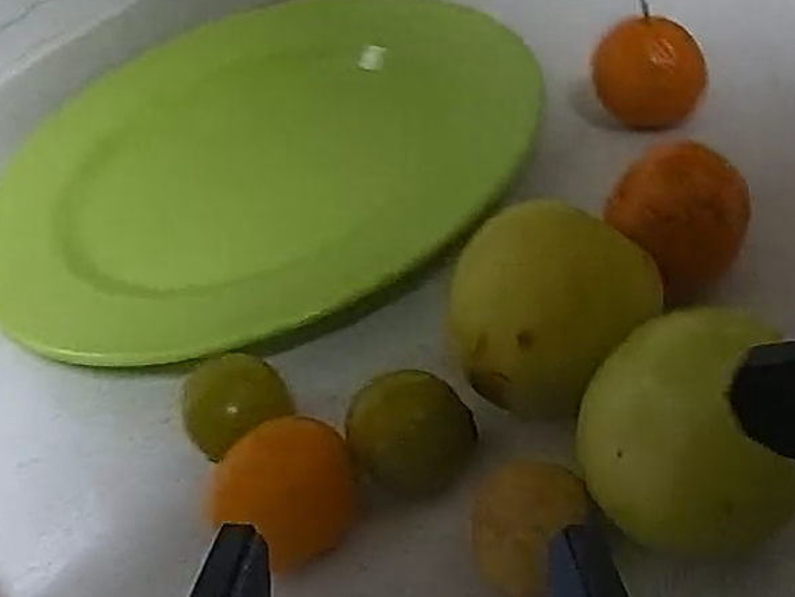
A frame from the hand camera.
> Say the small yellowish fruit at x=521, y=527 is blown rightward. Does it drift toward the edge or the middle of the image?
the edge
> If I tell someone standing where the camera is to look left of the small yellowish fruit at x=521, y=527 to find the small orange at x=285, y=489, is that correct advice?
yes
